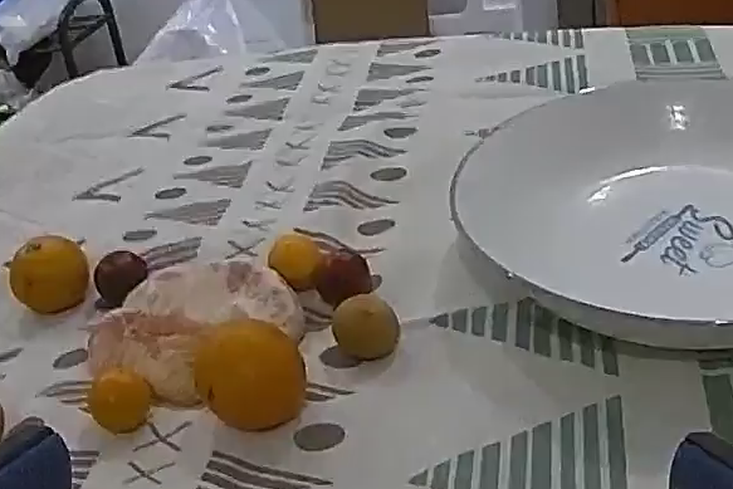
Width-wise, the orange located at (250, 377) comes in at 4.1 cm.
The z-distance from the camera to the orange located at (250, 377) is 33.0 cm.
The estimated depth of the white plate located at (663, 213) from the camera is 41.8 cm.
